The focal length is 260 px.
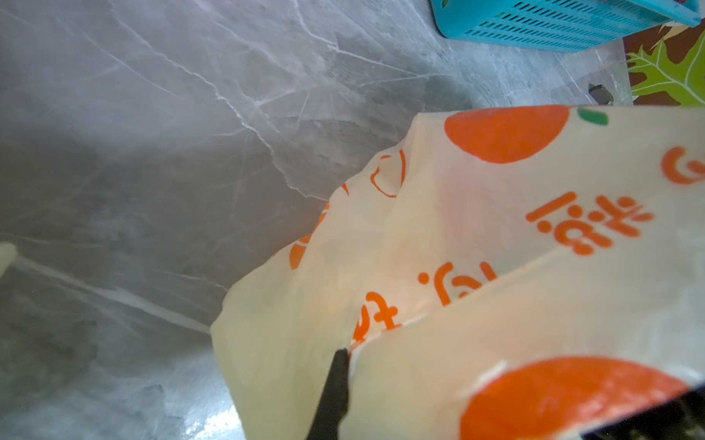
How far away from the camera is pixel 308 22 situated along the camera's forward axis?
0.181 metres

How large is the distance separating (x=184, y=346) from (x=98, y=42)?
147 mm

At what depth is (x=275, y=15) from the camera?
16.9cm

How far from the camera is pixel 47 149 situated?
0.112 m

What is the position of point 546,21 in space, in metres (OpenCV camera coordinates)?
(0.176, -0.169, 0.239)

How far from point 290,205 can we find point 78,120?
10.6cm

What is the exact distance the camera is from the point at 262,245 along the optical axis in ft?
0.499

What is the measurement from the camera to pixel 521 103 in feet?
0.994

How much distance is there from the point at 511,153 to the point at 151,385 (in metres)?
0.184

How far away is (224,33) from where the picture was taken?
0.500 ft

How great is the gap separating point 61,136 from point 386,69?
202 millimetres

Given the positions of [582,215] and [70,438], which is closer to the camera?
[582,215]

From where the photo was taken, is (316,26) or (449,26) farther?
(449,26)

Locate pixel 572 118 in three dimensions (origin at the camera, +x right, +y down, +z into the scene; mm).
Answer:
(77, -33, 92)

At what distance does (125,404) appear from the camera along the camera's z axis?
11.6 cm

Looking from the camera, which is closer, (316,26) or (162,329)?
(162,329)

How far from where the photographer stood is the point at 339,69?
0.620 feet
